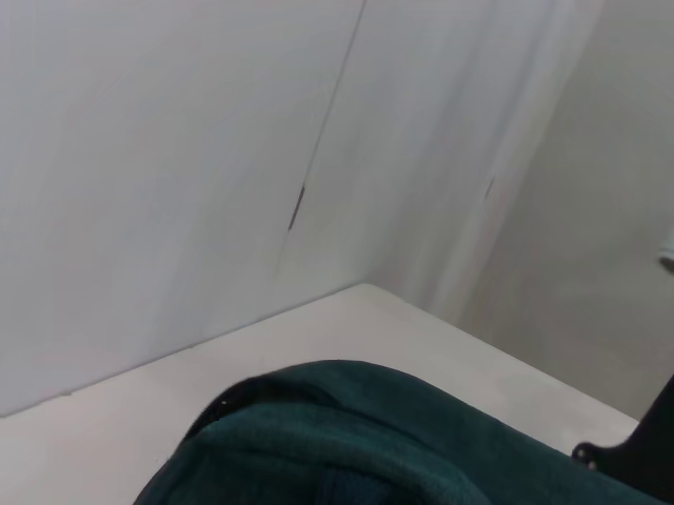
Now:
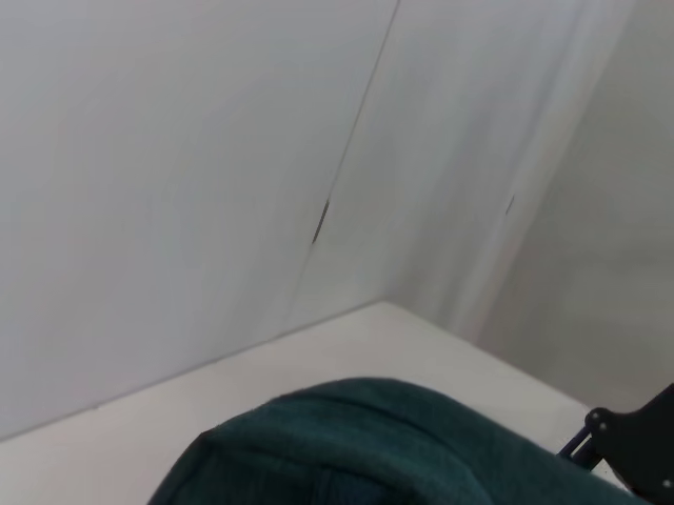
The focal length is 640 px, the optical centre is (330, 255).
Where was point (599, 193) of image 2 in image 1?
[578, 173]
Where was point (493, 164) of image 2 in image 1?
[472, 145]
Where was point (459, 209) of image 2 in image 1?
[438, 190]
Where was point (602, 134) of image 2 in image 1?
[581, 114]
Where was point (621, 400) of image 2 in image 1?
[600, 377]
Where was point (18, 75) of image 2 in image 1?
out of view
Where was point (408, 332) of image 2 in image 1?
[387, 314]
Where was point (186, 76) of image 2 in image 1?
[153, 53]
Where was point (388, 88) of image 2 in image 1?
[363, 67]
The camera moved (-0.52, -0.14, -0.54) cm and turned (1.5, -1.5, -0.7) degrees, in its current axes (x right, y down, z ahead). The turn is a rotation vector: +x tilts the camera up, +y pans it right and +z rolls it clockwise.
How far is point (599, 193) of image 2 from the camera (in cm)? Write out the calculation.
Same point in image 1: (578, 173)
Lens distortion: small
With the camera's turn undone = (578, 173) rotated by (-1.5, 1.5, 0.7) degrees = (598, 192)
Parallax in x = 598 - 599 = -1 px, too small to triangulate
Estimated depth ~ 146.0 cm
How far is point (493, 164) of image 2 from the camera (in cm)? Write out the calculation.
Same point in image 1: (472, 145)
Lens distortion: small
With the camera's turn undone = (472, 145) rotated by (-1.5, 1.5, 0.7) degrees = (490, 163)
Parallax in x = 490 - 493 = -3 px, too small to triangulate
Estimated depth ~ 99.2 cm
